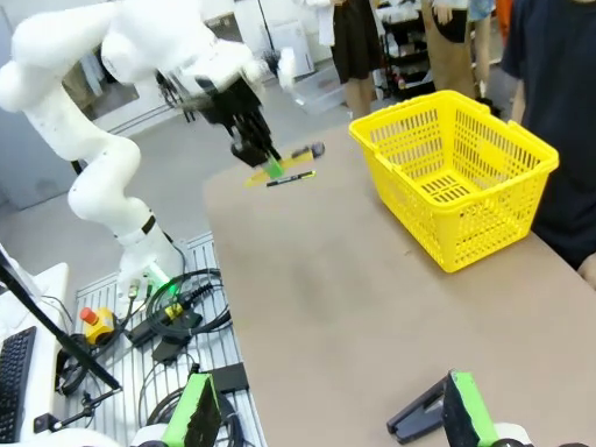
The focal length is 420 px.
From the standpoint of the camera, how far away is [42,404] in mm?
831

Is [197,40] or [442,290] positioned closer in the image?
[197,40]

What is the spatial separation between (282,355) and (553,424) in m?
0.443

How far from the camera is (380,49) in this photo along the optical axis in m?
2.393

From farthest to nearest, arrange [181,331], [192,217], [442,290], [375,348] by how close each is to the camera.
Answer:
[192,217] → [181,331] → [442,290] → [375,348]

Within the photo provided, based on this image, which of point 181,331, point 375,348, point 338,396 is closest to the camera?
point 338,396

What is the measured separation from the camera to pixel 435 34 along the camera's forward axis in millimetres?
1984

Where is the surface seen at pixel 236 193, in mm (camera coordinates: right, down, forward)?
(-163, -80, 1119)

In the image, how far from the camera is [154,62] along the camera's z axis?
19.98 inches

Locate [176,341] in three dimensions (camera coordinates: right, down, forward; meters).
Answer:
(-0.292, 0.276, 0.950)

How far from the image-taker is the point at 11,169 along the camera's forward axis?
3.506m

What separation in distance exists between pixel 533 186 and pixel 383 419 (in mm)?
436

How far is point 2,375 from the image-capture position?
0.902m

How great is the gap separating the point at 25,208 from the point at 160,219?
2.243m

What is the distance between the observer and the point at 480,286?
0.677 meters

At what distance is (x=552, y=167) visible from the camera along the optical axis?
58.7 centimetres

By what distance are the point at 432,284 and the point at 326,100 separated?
3014mm

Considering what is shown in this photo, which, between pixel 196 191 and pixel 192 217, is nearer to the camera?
pixel 192 217

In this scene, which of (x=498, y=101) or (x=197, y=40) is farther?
(x=498, y=101)

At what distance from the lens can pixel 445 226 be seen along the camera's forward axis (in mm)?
619

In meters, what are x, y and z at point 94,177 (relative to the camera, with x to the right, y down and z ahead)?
(-0.462, -0.109, 0.885)

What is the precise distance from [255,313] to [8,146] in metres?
3.872

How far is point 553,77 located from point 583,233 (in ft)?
1.150
